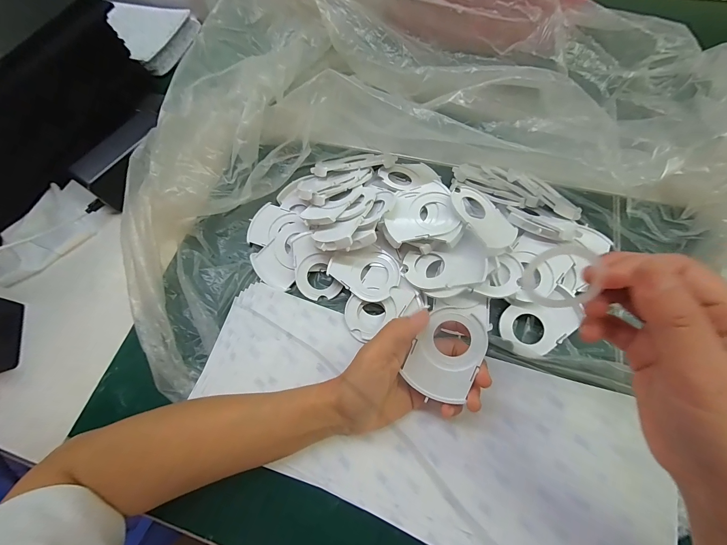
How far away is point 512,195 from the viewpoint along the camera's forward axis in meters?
0.337

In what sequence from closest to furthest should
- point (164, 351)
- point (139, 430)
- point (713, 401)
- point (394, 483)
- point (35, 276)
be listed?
point (713, 401), point (139, 430), point (394, 483), point (164, 351), point (35, 276)

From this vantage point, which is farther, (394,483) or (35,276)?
(35,276)

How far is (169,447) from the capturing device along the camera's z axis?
23.4 centimetres

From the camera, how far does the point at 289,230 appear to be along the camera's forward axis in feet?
1.154

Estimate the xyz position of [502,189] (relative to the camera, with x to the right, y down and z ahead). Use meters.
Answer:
(0.155, -0.093, 0.343)

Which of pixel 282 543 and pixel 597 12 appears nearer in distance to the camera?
pixel 597 12

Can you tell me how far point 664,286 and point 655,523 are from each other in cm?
22.8

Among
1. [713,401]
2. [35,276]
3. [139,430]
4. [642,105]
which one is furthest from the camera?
[35,276]

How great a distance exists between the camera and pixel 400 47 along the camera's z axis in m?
0.350

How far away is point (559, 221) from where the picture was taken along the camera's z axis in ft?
1.062

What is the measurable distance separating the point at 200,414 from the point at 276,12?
450mm

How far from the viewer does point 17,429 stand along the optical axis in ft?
1.024

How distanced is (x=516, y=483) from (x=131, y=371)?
37.9 centimetres

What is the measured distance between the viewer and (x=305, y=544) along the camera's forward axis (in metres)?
0.422

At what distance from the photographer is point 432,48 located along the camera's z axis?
367 millimetres

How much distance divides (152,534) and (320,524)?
332 millimetres

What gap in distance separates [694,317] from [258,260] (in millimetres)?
345

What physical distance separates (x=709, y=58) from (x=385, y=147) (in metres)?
0.334

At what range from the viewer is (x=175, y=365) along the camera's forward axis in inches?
11.96

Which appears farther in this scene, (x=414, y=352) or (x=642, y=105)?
(x=642, y=105)

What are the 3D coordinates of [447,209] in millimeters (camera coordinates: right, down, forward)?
(85, -64, 312)

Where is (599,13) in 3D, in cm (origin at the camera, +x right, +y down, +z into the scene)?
(25.5, -27.9, 33.1)
